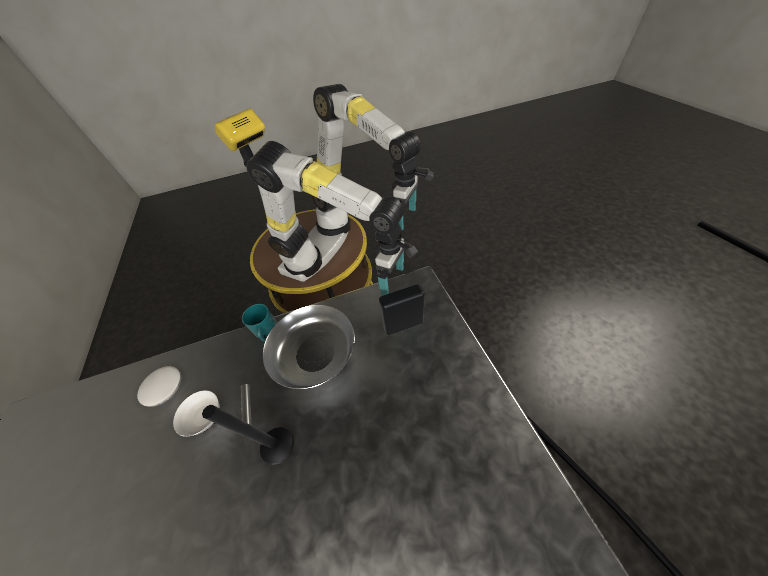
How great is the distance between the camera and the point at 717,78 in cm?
354.4

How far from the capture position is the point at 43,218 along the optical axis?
7.234 feet

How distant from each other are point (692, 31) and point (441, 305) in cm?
554.2

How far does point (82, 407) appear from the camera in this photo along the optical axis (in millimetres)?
1010

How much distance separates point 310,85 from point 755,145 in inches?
198.09

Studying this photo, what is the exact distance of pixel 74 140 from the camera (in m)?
2.787

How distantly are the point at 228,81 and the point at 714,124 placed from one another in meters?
5.744

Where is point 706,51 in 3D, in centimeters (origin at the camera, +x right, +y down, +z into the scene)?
(402.4, -295.1, 356.0)

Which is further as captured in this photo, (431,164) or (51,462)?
(431,164)

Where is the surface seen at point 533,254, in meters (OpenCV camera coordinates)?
(1.281, -0.287, 2.444)

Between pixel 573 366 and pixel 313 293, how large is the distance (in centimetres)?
168.7

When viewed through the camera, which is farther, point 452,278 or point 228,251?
point 228,251

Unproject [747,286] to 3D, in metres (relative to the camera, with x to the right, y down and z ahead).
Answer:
(2.650, -0.011, 2.080)

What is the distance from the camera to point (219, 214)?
3204 millimetres

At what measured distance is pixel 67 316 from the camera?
213.7cm

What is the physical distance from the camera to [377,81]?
3.514 meters

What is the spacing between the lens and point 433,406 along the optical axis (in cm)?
91.3

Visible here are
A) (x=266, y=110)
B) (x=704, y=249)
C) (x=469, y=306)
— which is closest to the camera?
(x=469, y=306)

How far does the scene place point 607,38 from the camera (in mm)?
4095

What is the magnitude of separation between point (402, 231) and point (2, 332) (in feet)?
9.202

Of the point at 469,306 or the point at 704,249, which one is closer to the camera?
the point at 469,306

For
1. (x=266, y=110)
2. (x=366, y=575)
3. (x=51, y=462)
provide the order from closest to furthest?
1. (x=366, y=575)
2. (x=51, y=462)
3. (x=266, y=110)

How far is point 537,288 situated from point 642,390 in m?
0.872
